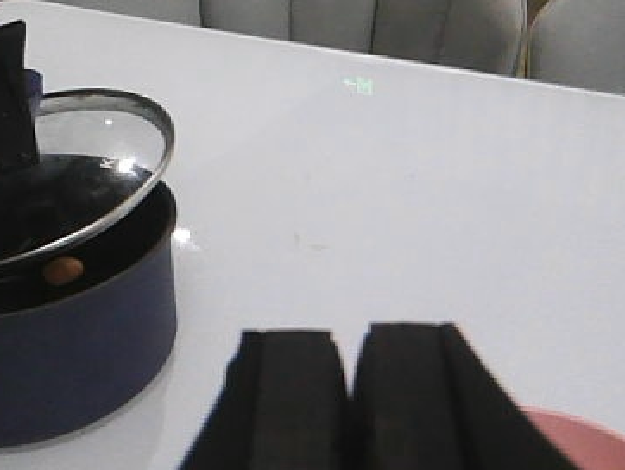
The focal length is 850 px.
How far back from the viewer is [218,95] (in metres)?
0.852

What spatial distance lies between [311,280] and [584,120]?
0.372 m

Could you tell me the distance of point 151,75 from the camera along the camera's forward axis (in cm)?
90.7

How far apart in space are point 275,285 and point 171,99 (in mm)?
352

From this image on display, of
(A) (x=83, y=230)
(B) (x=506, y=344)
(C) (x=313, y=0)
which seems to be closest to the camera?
(A) (x=83, y=230)

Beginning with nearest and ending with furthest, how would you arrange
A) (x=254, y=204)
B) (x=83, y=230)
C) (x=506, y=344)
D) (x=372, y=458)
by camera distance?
(x=372, y=458), (x=83, y=230), (x=506, y=344), (x=254, y=204)

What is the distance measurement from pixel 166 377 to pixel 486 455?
16.17 inches

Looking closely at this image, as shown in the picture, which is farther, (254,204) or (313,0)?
(313,0)

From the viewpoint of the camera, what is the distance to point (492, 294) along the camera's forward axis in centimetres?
54.9

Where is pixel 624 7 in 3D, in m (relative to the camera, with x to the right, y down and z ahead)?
(0.396, -0.288, 1.055)

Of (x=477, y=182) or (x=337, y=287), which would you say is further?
(x=477, y=182)

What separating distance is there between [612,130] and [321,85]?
0.290m

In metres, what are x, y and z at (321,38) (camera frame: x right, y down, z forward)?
(0.014, -0.299, 1.278)

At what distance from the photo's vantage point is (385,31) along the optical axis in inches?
49.19

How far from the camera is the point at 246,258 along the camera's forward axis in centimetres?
58.7

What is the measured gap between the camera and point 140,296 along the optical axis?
0.431 m

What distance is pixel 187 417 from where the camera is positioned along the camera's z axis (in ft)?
1.483

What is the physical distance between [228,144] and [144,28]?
366 millimetres

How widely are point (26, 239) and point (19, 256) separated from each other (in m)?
0.012

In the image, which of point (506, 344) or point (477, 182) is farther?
point (477, 182)

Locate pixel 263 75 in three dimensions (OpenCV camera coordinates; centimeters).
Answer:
(-5.3, -17.2, 90.5)

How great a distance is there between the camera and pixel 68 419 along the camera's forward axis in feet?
1.427

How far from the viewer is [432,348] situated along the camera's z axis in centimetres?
10.3
